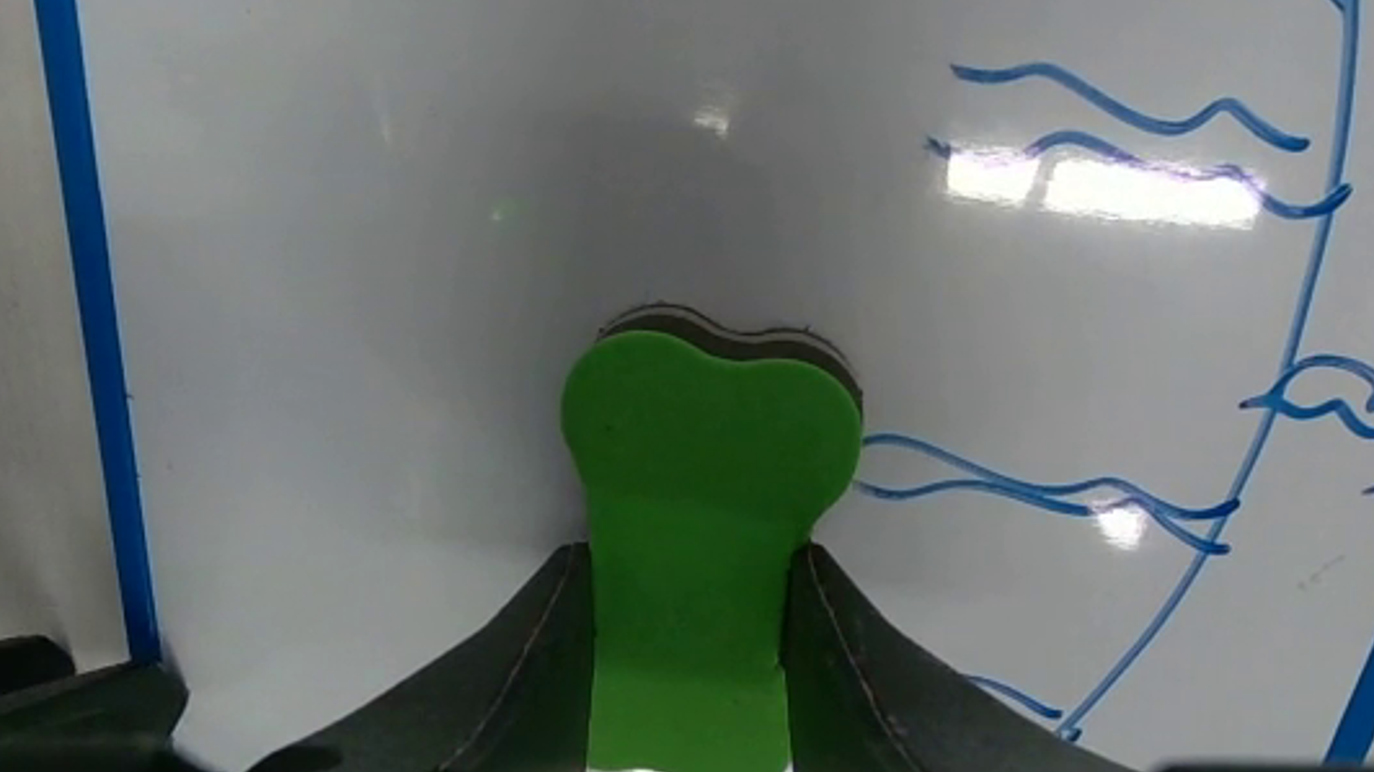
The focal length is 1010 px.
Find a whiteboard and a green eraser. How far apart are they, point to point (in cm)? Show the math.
Whiteboard: at (450, 91), depth ≈ 14.0 cm
Green eraser: at (714, 440), depth ≈ 13.7 cm
Difference in the image plane ≈ 6.1 cm
Depth difference = 14.0 - 13.7 = 0.3 cm
Total distance = √(difference in the image plane² + depth difference²) = √(6.1² + 0.3²) = 6.1 cm
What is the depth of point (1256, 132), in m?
0.13
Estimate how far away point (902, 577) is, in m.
0.16
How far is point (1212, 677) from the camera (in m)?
0.16
